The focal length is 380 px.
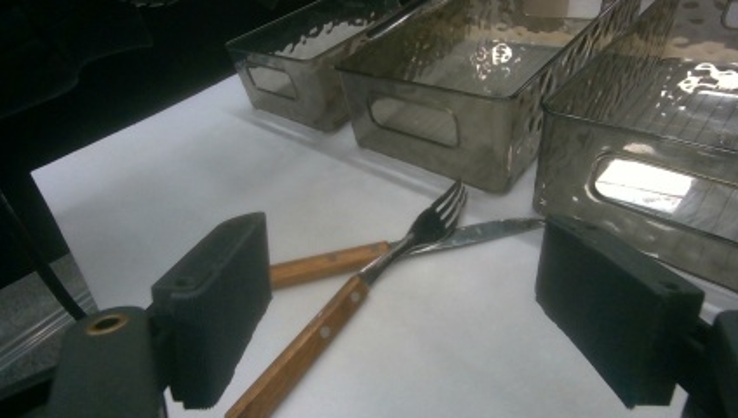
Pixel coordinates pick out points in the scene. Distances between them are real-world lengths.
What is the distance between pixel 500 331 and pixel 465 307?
0.073 feet

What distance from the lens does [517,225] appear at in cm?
24.7

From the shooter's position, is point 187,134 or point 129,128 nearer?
point 187,134

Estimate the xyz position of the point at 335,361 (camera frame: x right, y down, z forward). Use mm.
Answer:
(-18, 82, 202)

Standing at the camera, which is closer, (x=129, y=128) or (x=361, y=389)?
(x=361, y=389)

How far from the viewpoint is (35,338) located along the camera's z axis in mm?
1152

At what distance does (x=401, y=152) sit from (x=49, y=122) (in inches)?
45.62

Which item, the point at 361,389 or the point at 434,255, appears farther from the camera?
the point at 434,255

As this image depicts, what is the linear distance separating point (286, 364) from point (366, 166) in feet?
0.608

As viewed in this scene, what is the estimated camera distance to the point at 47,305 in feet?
4.078

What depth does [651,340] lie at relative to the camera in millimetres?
66

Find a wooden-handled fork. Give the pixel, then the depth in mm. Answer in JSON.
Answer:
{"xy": [383, 256], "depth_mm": 238}

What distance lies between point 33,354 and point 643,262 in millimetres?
1528

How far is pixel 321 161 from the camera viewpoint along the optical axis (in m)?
0.349

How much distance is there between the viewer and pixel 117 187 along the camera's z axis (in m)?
0.380

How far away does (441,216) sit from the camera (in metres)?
0.242

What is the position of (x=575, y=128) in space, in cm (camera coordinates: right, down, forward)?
(10.7, -4.2, 19.5)

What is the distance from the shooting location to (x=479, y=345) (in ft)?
0.637
